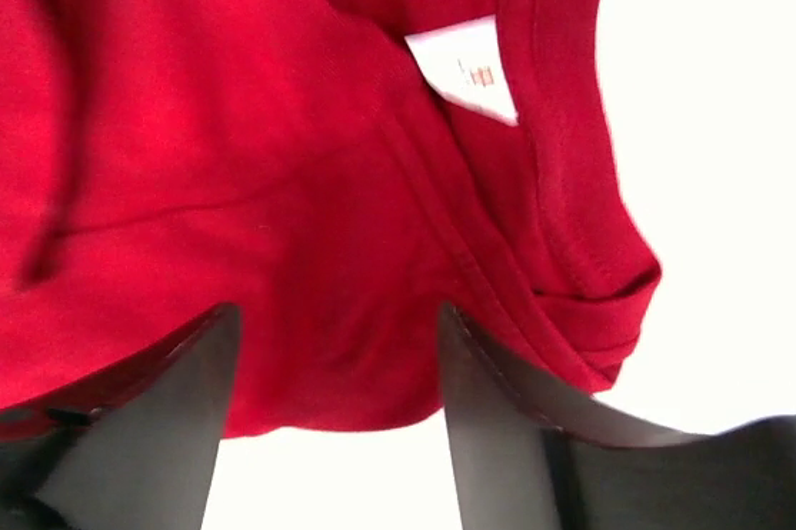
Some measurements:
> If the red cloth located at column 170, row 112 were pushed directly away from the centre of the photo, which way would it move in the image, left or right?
left
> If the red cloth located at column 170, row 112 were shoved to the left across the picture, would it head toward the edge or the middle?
the edge
